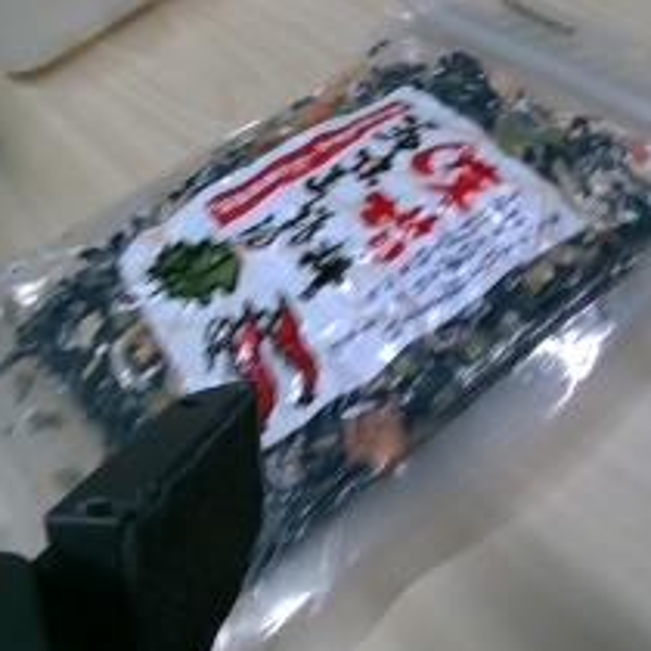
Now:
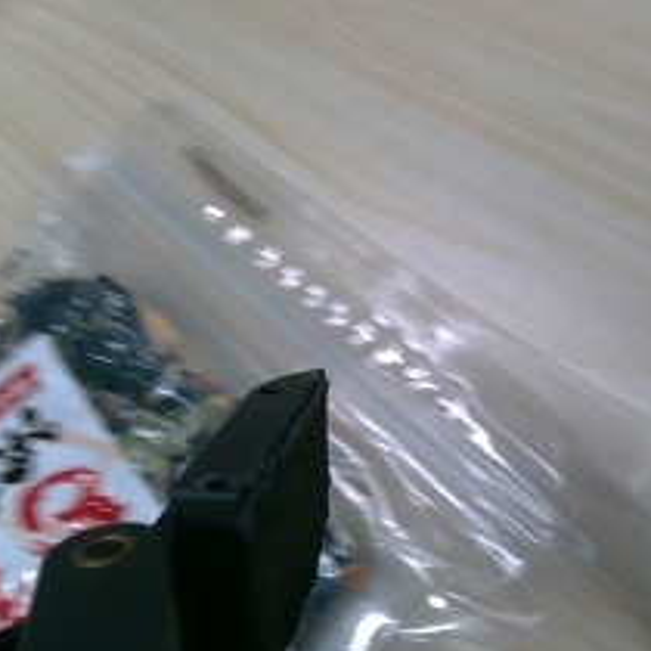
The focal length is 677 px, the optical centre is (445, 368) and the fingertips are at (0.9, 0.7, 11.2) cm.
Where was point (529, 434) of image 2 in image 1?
out of view
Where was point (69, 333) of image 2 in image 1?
[429, 85]
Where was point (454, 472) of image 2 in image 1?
out of view
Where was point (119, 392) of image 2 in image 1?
[482, 107]
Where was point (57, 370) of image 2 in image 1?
[425, 100]
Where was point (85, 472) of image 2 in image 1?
[461, 144]
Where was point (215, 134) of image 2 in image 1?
out of view
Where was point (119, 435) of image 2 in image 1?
[485, 128]
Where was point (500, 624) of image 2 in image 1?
out of view
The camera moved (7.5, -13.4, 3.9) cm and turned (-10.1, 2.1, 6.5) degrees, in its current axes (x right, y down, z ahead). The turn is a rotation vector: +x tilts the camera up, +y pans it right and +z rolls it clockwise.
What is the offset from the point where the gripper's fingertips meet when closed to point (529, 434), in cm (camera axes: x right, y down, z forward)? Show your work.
Same point in image 1: out of view, so can't triangulate
Depth ≈ 15.6 cm
Right of the camera = (x - centre x) · depth / focal length = (529 - 445) · 15.6 / 677 = 1.9 cm
Down from the camera = (y - centre y) · depth / focal length = (434 - 368) · 15.6 / 677 = 1.5 cm
Offset = (right, down, depth) - fingertips = (1.9, 1.5, 15.6) - (0.9, 0.7, 11.2) = (1.0, 0.8, 4.4) cm
Between the fingers? no
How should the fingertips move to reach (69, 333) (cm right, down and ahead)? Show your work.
Same point in image 1: (429, 85)
Lens distortion: small
With the camera's turn undone = (429, 85) rotated by (10.1, -2.1, -6.5) degrees = (359, -63)
Shift in y = -63 - 333 = -396 px
Pixels from centre = -63 - 368 = -431 px
Depth = (focal length · move down - pixels from centre · move ahead) / shift = (677 · (-13.4) - (-431) · 3.9) / (-396) = (-9071.8 - (-1680.9)) / (-396) = -7390.9 / (-396) = 18.7 cm
Right of the camera = (x - centre x) · depth / focal length = (69 - 445) · 18.7 / 677 = -10.4 cm
Down from the camera = (y - centre y) · depth / focal length = (333 - 368) · 18.7 / 677 = -1.0 cm
Offset = (right, down, depth) - fingertips = (-10.4, -1.0, 18.7) - (0.9, 0.7, 11.2) = (-11.3, -1.7, 7.5) cm
Between the fingers? no
